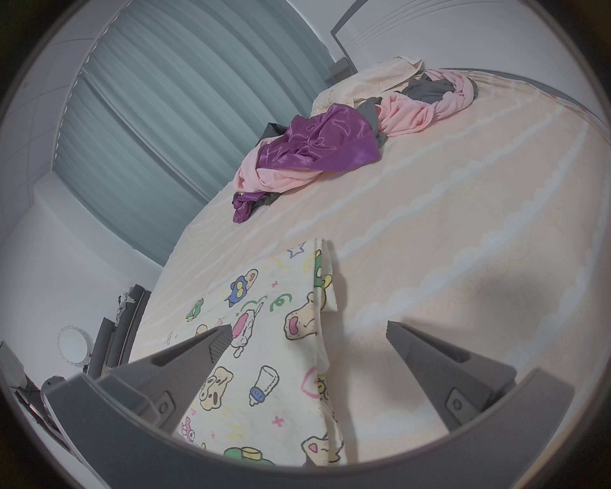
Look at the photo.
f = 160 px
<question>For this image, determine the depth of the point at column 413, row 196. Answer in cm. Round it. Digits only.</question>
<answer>15</answer>
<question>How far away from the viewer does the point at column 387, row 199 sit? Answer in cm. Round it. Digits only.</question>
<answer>17</answer>
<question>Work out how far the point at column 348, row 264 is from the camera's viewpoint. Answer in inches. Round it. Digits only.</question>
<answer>6</answer>
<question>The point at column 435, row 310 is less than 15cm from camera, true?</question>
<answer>Yes</answer>
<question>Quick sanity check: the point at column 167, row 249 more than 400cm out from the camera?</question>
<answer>No</answer>
